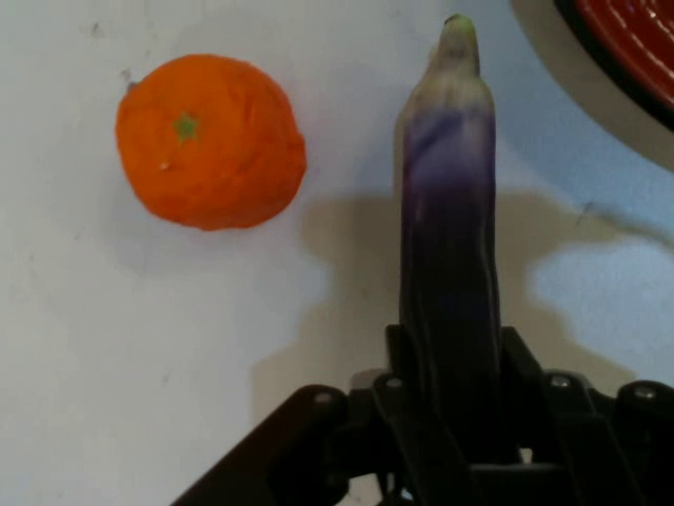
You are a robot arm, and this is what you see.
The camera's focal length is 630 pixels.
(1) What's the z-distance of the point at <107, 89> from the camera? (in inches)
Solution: 10.7 in
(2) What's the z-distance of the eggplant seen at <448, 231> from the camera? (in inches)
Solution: 6.4 in
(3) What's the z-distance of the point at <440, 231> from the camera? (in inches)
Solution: 6.4 in
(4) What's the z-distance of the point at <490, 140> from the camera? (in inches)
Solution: 6.5 in
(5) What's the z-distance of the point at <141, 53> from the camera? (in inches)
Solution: 10.6 in
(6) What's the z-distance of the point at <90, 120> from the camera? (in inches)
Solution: 10.8 in
